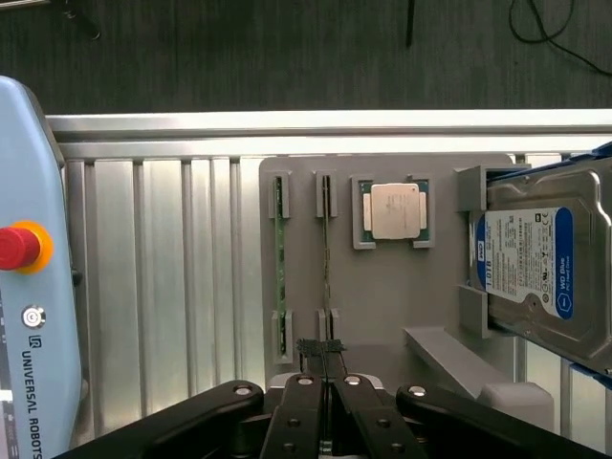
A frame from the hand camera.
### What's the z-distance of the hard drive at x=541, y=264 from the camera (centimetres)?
21.4

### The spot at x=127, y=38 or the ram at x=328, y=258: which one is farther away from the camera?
spot at x=127, y=38

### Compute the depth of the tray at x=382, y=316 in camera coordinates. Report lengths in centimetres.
30.7

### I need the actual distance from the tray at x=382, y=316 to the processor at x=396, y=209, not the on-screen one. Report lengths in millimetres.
88

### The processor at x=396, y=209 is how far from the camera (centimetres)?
29.2

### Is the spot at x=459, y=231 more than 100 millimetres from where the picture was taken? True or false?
true

